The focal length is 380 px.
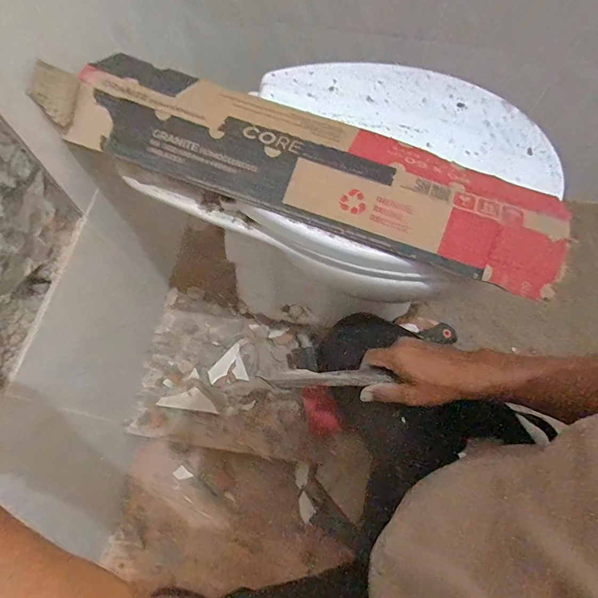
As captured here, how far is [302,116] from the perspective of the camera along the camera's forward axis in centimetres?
49.0

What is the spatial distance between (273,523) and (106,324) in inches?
20.56

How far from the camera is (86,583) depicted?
0.23m

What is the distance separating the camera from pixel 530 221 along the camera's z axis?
16.33 inches

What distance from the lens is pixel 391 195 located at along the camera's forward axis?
0.43 m

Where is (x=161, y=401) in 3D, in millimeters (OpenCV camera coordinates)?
(-262, 195, 718)

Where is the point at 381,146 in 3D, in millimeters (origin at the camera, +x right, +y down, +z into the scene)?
(103, -190, 470)

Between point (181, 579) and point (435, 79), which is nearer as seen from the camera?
point (435, 79)

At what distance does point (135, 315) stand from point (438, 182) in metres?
0.66

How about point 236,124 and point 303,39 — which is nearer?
point 236,124

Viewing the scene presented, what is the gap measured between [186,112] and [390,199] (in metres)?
0.27

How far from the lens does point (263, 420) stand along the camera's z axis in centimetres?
73.1

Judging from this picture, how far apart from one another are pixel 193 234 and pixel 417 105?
1.634 ft

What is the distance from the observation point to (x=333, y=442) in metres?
0.70

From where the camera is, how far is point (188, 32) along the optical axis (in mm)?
786

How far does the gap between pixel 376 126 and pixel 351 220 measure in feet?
0.53

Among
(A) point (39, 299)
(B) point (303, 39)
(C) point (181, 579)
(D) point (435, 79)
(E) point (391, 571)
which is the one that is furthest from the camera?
(B) point (303, 39)

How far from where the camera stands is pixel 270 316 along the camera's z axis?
817 mm

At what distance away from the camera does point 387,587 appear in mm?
359

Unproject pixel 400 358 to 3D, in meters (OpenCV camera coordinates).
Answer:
(0.125, 0.073, 0.465)

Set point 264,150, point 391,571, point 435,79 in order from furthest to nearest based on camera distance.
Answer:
1. point 435,79
2. point 264,150
3. point 391,571

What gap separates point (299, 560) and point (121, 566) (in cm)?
33.0

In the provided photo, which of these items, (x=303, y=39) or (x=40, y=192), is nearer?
(x=40, y=192)
